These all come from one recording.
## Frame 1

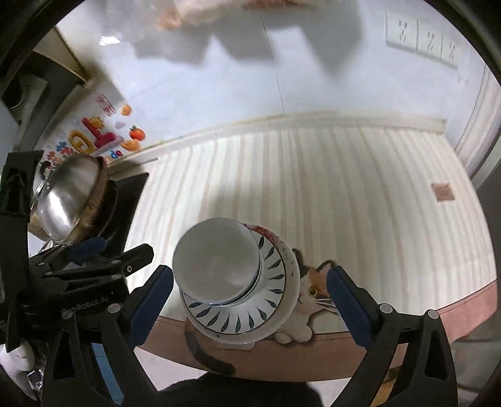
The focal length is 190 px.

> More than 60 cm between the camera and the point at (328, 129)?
Nope.
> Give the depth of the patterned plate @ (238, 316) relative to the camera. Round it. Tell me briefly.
The patterned plate @ (238, 316) sits about 27 cm away.
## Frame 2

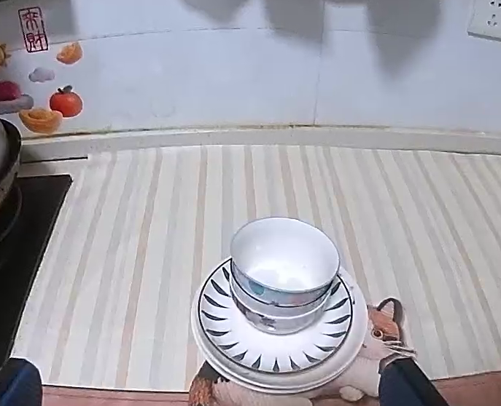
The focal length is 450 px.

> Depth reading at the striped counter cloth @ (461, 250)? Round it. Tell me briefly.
The striped counter cloth @ (461, 250) sits about 63 cm away.
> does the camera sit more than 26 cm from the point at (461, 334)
Yep.
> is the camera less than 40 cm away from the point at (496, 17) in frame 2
Nope.
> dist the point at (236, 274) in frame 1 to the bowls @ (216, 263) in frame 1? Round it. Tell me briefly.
They're about 3 cm apart.
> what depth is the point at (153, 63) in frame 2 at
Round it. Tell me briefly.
Roughly 69 cm from the viewpoint.
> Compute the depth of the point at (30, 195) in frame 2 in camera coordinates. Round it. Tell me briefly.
Estimated at 70 cm.
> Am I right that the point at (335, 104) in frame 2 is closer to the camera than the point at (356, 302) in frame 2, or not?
Nope.
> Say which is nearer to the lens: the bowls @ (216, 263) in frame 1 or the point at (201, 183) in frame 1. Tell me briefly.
The closer one is the bowls @ (216, 263) in frame 1.
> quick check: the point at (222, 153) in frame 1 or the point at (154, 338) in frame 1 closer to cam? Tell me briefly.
Should be the point at (154, 338) in frame 1.
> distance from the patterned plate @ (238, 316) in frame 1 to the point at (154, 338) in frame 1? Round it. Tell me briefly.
It comes to 21 cm.
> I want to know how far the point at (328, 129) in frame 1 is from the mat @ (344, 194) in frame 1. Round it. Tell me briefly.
It's about 20 cm.
